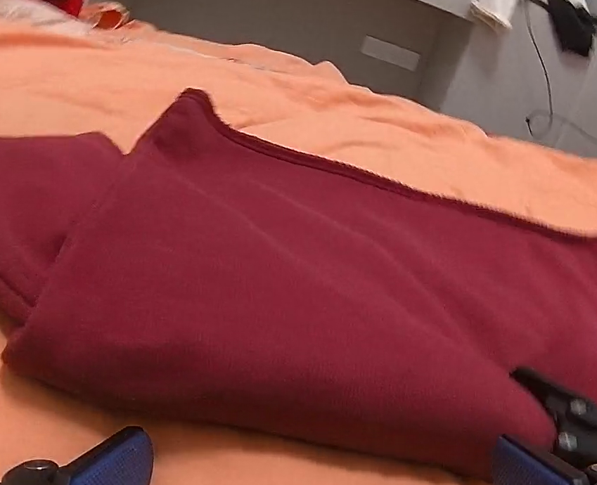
Input: Check which of point (473,252) and point (470,278) is farther from the camera.
Output: point (473,252)
Input: Which one is farther, camera-wise: point (245,147) or point (53,256)?
Output: point (245,147)
Input: Find the depth of point (543,29).
Output: 162.8 cm
